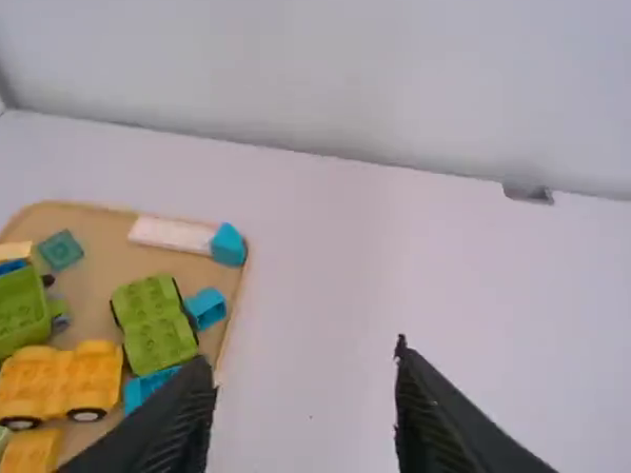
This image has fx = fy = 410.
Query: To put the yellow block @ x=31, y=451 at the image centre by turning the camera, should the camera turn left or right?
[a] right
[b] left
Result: b
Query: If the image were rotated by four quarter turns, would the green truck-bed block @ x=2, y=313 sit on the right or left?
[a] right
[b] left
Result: b
